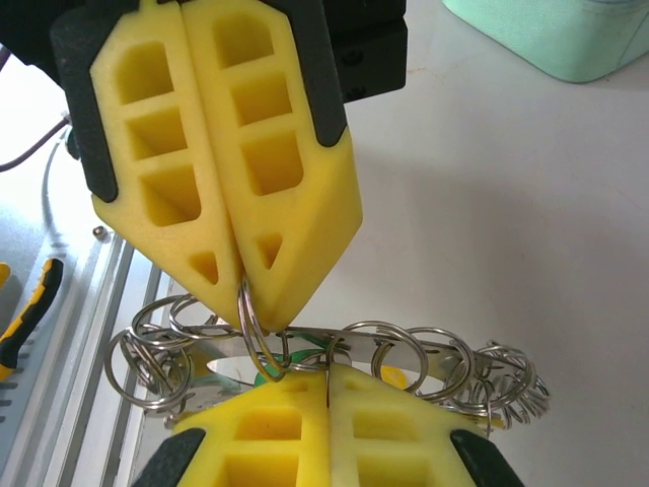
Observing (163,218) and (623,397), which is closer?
(163,218)

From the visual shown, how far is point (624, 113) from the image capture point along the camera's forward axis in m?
0.37

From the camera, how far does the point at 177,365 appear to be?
11.7cm

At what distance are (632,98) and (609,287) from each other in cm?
21.0

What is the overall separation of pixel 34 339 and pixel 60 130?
0.785 ft

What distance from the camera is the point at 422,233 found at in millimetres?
325

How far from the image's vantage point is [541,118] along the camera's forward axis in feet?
1.23

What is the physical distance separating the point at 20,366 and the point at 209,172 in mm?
326

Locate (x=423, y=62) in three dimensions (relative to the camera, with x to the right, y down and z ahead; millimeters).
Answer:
(109, -196, 430)

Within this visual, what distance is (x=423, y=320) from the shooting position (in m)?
0.29

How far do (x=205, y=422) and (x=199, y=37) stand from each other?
2.71 inches

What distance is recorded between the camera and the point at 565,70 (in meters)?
0.38

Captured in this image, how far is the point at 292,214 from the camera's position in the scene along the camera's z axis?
0.07 metres

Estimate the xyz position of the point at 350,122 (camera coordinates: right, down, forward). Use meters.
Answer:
(0.028, -0.121, 0.396)

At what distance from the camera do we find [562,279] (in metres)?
0.29

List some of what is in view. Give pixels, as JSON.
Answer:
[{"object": "small steel split ring", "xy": [246, 317]}]

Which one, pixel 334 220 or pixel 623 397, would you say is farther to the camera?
pixel 623 397

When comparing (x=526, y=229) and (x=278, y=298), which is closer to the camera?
(x=278, y=298)
